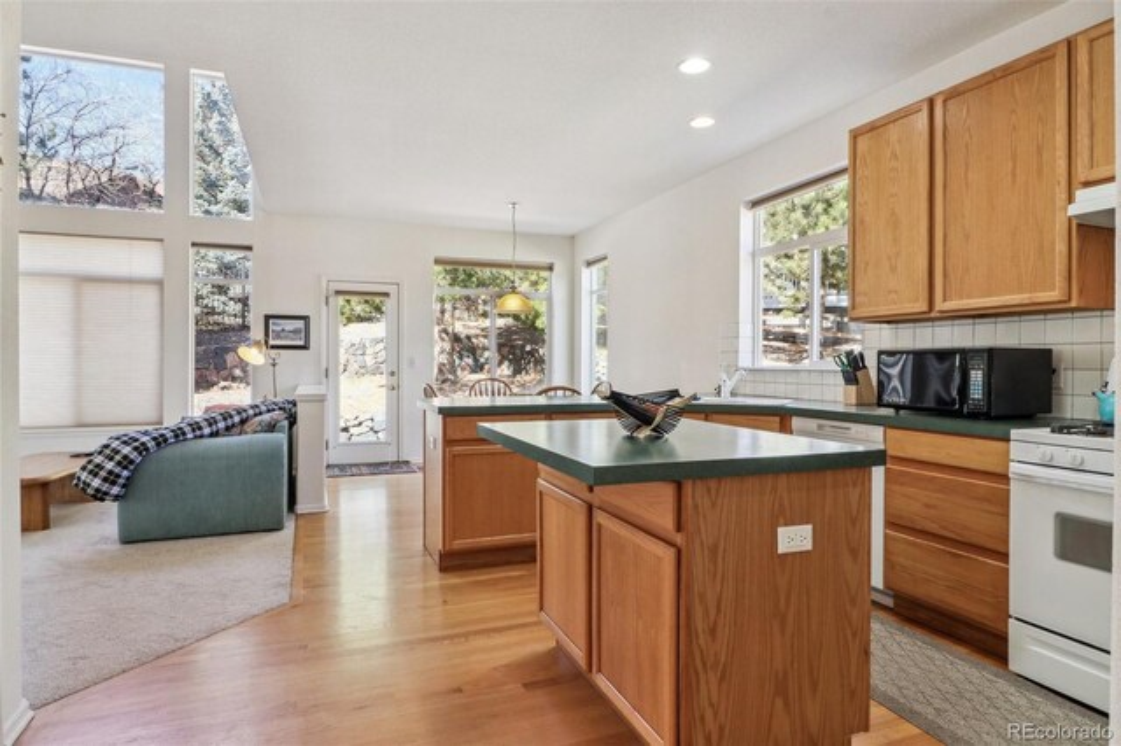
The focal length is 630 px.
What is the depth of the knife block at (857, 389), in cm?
345.3
